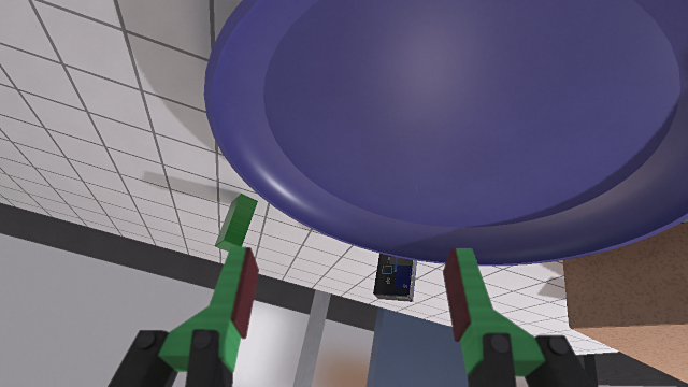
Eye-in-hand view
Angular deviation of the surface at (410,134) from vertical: 90°
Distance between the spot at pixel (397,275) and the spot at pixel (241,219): 161 mm
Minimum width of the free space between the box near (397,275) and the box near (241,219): 135 mm
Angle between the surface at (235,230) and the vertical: 0°
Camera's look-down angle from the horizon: 29°
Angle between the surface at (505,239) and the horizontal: 38°
